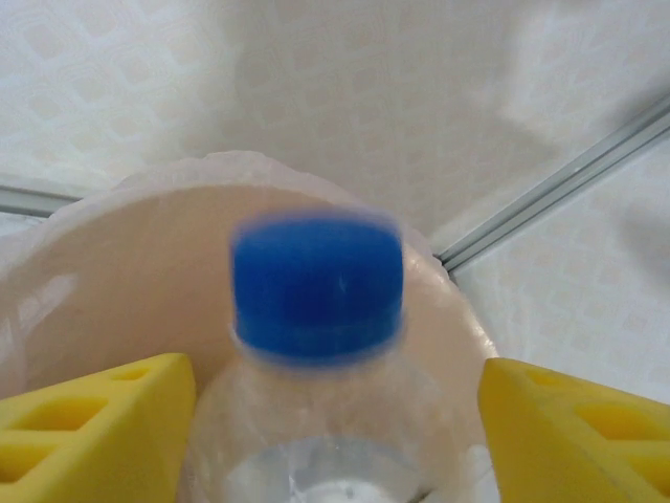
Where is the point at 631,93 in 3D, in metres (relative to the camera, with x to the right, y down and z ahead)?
(0.351, -0.184, 0.478)

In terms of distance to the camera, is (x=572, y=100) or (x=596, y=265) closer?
(x=572, y=100)

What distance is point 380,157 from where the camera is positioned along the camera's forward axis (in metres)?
0.50

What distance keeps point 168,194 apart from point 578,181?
0.59 m

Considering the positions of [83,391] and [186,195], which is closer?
[83,391]

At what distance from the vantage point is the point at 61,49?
319 mm

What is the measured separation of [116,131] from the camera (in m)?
0.40

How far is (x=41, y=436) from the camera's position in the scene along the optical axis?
6.0 centimetres

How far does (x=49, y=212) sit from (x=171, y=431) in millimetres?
460

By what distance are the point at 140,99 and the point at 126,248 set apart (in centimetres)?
24.6

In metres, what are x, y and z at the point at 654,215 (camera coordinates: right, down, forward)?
(0.408, -0.044, 0.515)

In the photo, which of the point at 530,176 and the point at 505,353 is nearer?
the point at 530,176

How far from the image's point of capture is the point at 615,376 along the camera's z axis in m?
0.53

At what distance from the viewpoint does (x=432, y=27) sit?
357 millimetres

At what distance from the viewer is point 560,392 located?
7.4 centimetres

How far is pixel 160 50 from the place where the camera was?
0.33 metres

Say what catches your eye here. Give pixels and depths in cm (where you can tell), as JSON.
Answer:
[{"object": "blue cap", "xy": [317, 283], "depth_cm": 7.7}, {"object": "clear bottle", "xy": [315, 441]}]

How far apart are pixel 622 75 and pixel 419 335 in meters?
0.41
